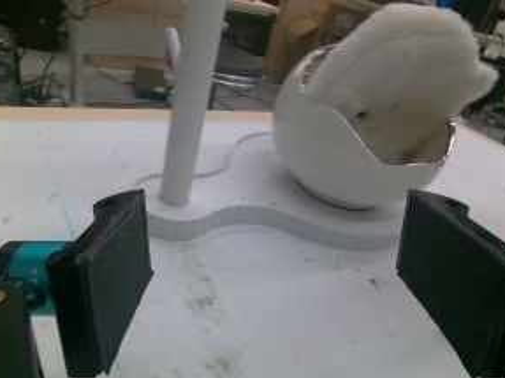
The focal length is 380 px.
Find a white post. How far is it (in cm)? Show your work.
Pixel: (206, 39)
Edges: (175, 98), (206, 104)
Span in the image = √((206 - 175)² + (104 - 98)²) = 32 px
Actual span ≈ 1.8 cm
Depth = focal length · actual span / span in the image = 380 · 1.8 / 32 = 21.4 cm
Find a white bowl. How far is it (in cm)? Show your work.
Pixel: (328, 157)
Edges: (279, 93), (424, 186)
Span in the image = √((424 - 279)² + (186 - 93)²) = 172 px
Actual span ≈ 12.6 cm
Depth = focal length · actual span / span in the image = 380 · 12.6 / 172 = 27.8 cm
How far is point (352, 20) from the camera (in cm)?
255.6
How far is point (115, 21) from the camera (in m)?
2.11
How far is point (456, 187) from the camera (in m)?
0.43
